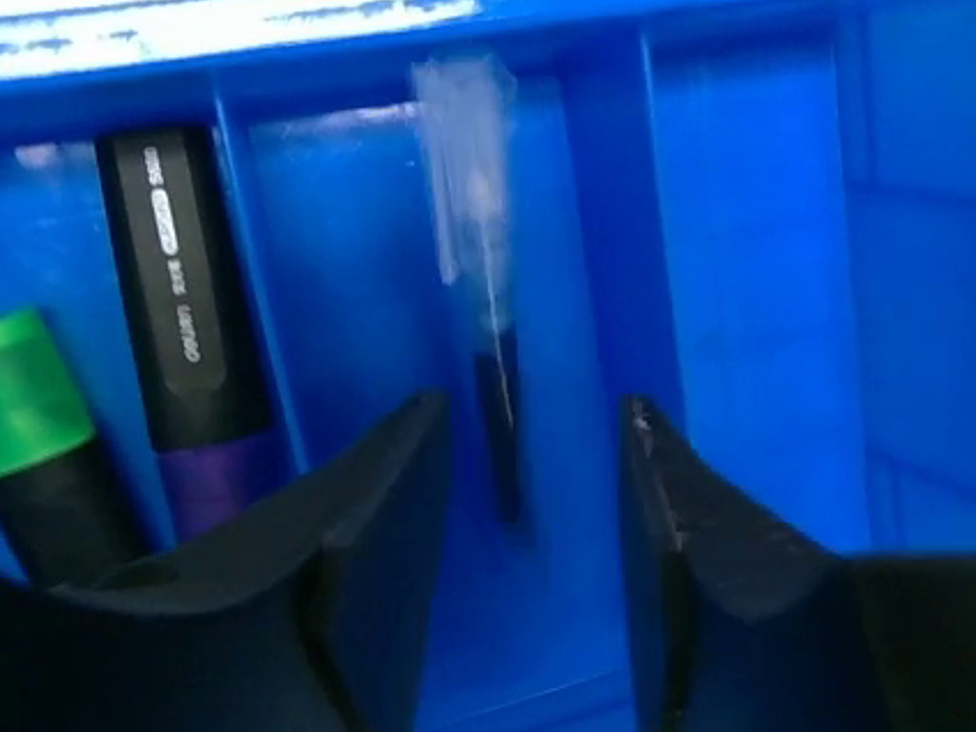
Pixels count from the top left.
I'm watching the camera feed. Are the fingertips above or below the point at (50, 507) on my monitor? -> In the camera image, the fingertips are above the point at (50, 507).
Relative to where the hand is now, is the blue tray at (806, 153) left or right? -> The blue tray at (806, 153)? right.
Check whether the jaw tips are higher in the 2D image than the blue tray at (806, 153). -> No.
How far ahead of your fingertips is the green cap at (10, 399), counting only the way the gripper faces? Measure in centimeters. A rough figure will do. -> Close to 3 centimeters.
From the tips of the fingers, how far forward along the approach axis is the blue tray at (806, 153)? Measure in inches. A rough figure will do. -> I'd say 5 inches.
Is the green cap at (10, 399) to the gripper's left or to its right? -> Left.
